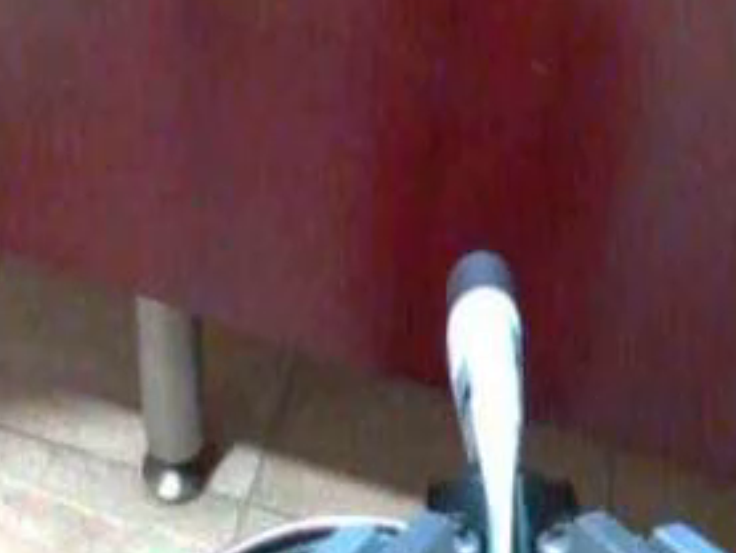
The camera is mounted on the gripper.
Question: Estimate the camera's range to point (511, 65).
Answer: Roughly 0.435 metres from the viewpoint.

Question: Point (604, 206) — depth?
Answer: That's 0.461 metres.

Question: Compared with point (349, 163), is point (352, 434) closer to the camera?
Answer: No

Question: Estimate the camera's range to point (652, 142).
Answer: Close to 0.436 metres.

